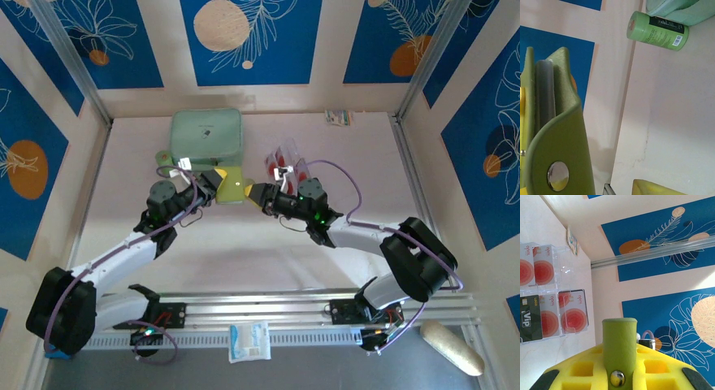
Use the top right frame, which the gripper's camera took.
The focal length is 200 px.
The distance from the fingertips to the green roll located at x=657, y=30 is 34cm.
